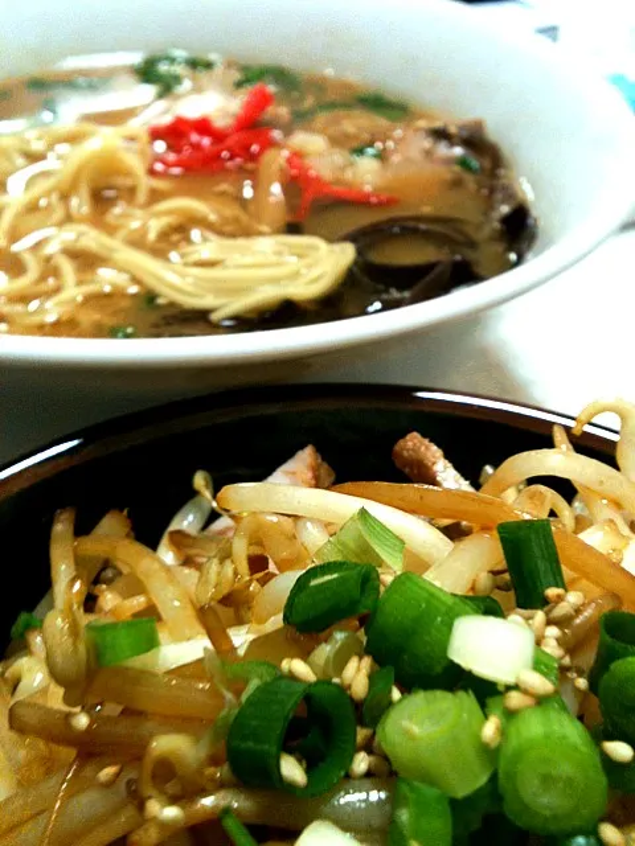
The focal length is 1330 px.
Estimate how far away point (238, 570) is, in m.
0.170
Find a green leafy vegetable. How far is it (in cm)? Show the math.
Pixel: (331, 595)
Opposite edges: (283, 615), (379, 575)
Size in the image = √((379 - 283)² + (615 - 575)²) = 104 px
Physical size ≈ 1.2 cm
Depth = focal length × physical size / size in the image = 1330 × 1.2 / 104 = 15.3 cm
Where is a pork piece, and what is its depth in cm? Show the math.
Pixel: (287, 475)
Opposite edges: (205, 533), (322, 460)
Size in the image = √((322 - 205)² + (533 - 460)²) = 138 px
Physical size ≈ 2.0 cm
Depth = focal length × physical size / size in the image = 1330 × 2.0 / 138 = 19.3 cm
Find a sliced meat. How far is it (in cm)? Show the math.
Pixel: (426, 463)
Opposite edges: (396, 443), (472, 489)
Size in the image = √((472 - 396)² + (489 - 443)²) = 89 px
Physical size ≈ 1.3 cm
Depth = focal length × physical size / size in the image = 1330 × 1.3 / 89 = 19.4 cm
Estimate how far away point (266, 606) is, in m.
0.165
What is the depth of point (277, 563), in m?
0.175
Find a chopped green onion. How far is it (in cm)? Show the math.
Pixel: (550, 772)
Opposite edges: (531, 709), (569, 833)
Size in the image = √((569 - 531)² + (833 - 709)²) = 130 px
Physical size ≈ 1.4 cm
Depth = focal length × physical size / size in the image = 1330 × 1.4 / 130 = 14.3 cm
